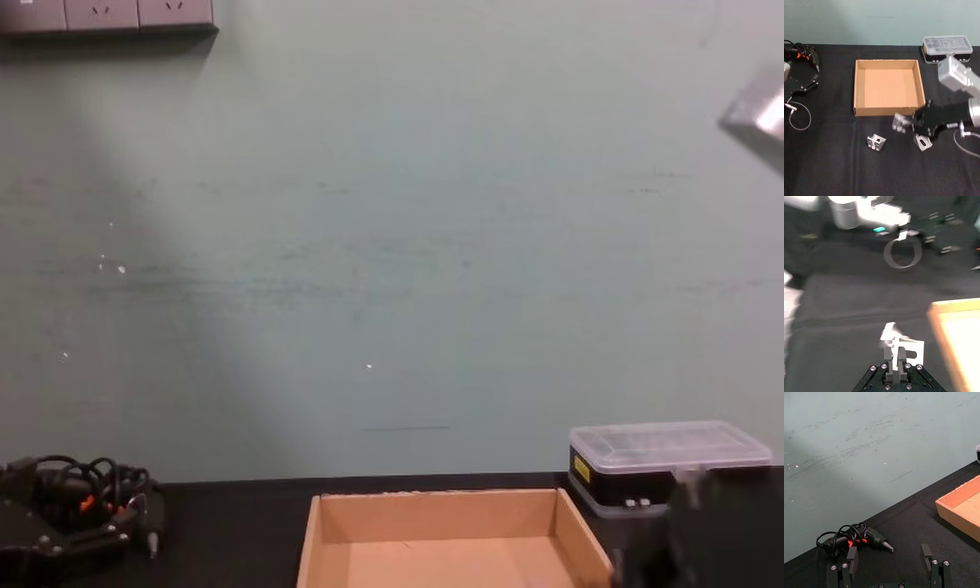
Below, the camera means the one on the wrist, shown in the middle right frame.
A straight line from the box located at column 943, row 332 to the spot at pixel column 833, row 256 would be 335 millimetres long.
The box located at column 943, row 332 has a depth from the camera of 293 millimetres.
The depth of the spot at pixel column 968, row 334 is 330 millimetres.
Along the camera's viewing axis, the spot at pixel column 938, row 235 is 361 millimetres out.
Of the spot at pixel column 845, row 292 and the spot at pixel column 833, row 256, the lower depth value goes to the spot at pixel column 845, row 292.
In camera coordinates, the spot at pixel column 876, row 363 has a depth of 281 millimetres.
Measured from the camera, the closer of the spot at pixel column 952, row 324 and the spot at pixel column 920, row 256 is the spot at pixel column 952, row 324.
